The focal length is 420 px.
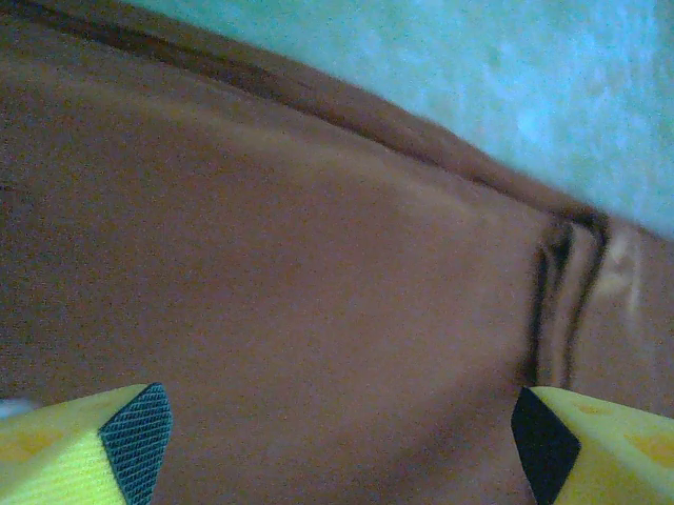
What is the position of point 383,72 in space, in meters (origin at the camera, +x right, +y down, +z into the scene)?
(0.024, -0.091, 0.209)

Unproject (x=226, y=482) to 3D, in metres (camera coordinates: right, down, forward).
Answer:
(-0.047, 0.098, 0.175)

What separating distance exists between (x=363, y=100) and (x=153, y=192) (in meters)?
0.108

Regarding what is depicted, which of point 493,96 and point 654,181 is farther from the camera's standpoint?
point 654,181

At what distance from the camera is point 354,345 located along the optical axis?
201 mm

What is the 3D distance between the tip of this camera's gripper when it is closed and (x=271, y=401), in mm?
100

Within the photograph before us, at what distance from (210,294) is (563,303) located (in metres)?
0.222

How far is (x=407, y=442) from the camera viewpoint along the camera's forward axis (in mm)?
214

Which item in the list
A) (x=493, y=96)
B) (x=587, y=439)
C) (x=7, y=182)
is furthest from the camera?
(x=493, y=96)

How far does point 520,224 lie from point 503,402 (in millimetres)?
107

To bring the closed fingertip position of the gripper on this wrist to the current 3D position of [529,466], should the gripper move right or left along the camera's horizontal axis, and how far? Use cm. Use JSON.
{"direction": "right", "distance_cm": 4.0}

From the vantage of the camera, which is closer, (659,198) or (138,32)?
(138,32)

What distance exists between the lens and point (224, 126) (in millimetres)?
175

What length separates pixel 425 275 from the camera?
22.0 centimetres

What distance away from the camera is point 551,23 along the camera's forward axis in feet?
0.860

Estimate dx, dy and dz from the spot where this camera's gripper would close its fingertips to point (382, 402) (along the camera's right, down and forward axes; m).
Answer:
(0.022, 0.046, 0.113)

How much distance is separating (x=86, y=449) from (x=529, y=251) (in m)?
0.248

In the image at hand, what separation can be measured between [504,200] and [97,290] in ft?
0.706

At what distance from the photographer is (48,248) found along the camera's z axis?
0.149 meters

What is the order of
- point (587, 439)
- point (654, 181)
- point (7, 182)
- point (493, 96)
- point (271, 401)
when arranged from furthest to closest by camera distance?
point (654, 181) > point (493, 96) > point (271, 401) > point (7, 182) > point (587, 439)

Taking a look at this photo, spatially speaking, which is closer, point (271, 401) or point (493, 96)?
point (271, 401)

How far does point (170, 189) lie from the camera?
166mm

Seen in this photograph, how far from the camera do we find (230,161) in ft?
0.578

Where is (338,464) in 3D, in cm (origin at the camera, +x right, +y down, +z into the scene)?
(0.1, 10.2, 19.8)

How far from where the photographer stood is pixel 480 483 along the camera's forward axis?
0.774 feet

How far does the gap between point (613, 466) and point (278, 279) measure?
142 millimetres

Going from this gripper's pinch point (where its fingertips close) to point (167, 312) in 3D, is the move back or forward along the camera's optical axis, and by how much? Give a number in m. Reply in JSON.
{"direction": "forward", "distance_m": 0.071}
